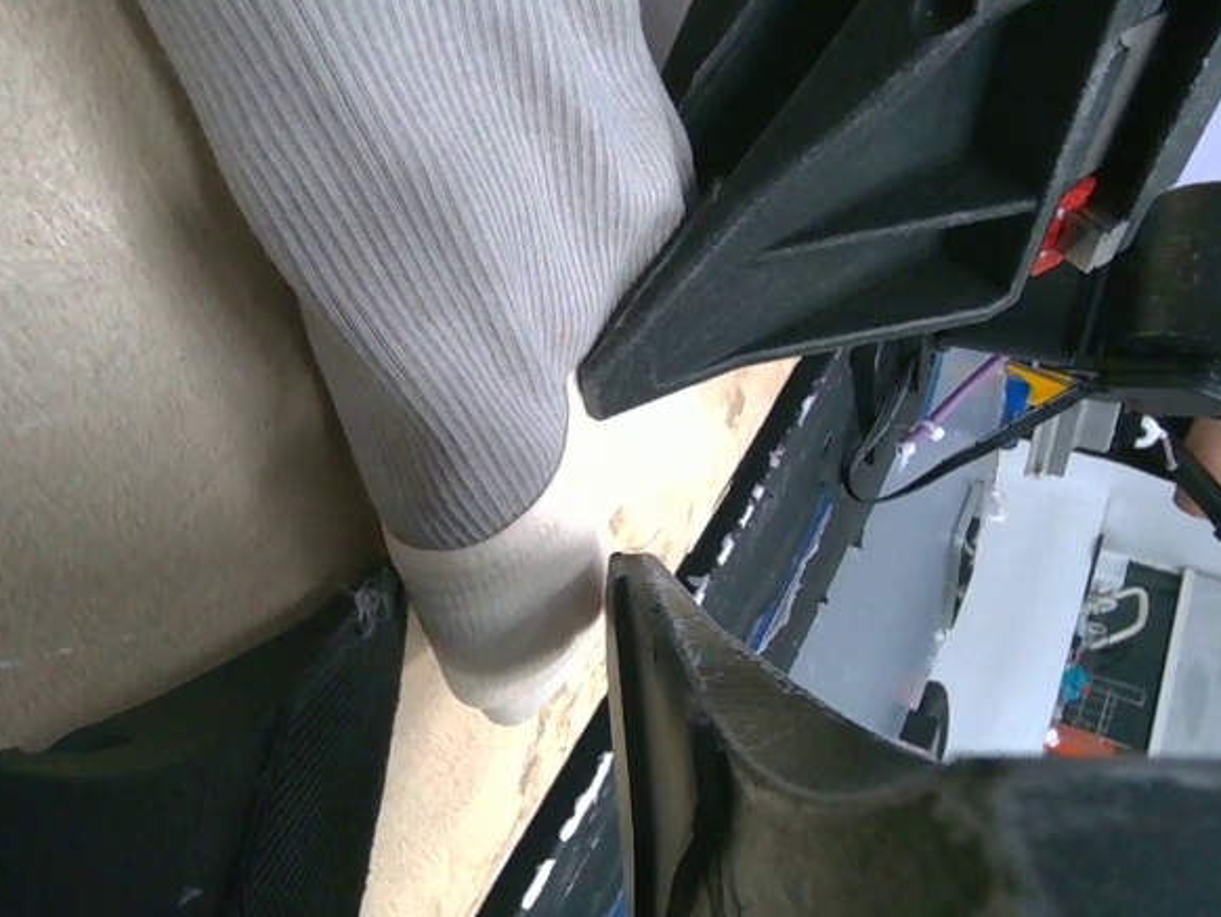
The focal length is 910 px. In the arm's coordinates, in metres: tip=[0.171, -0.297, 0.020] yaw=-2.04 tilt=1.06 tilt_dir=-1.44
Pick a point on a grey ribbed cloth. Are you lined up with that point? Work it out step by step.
Grey ribbed cloth: at (403, 45)
Going straight down, the gripper lands at: (522, 574)
Offset right in the image ≈ -0.028 m
Offset up in the image ≈ 0.079 m
Image right, in the arm's axes = (cos(yaw), sin(yaw)) = (cos(-2.04), sin(-2.04)) = (-0.452, -0.892)
Image up, in the arm's axes = (-sin(yaw), cos(yaw)) = (0.892, -0.452)
Move = offset right · image right + offset up · image up = -0.028 · (-0.452, -0.892) + 0.079 · (0.892, -0.452) = (0.083, -0.011) m
Goal = tip + move = (0.171, -0.297) + (0.083, -0.011) = (0.254, -0.308) m
Distance to move = √(0.083² + (-0.011)²) = 0.084 m
Lined up (within 0.02 m)? 0.084 ≥ 0.02, so no
